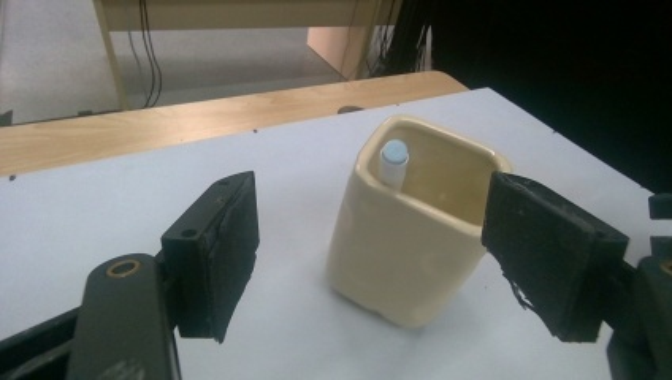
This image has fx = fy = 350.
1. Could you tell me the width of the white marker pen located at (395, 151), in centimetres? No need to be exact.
1 cm
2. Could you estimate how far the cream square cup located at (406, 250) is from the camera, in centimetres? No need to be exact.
18 cm
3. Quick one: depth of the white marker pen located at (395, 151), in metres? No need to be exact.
0.15 m
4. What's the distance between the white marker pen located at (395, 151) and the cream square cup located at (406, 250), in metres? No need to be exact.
0.06 m
